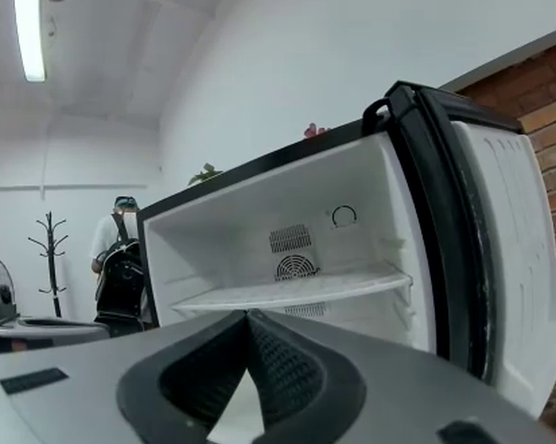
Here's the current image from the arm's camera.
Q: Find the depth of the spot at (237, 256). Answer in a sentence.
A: The camera is separated from the spot at (237, 256) by 47.6 cm.
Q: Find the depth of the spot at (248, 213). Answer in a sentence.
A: The camera is separated from the spot at (248, 213) by 36.8 cm.
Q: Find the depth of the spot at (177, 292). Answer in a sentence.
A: The camera is separated from the spot at (177, 292) by 32.9 cm.
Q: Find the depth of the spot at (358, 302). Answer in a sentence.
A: The camera is separated from the spot at (358, 302) by 38.5 cm.
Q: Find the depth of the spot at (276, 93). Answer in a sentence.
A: The camera is separated from the spot at (276, 93) by 89.8 cm.
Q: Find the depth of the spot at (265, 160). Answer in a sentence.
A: The camera is separated from the spot at (265, 160) by 23.0 cm.
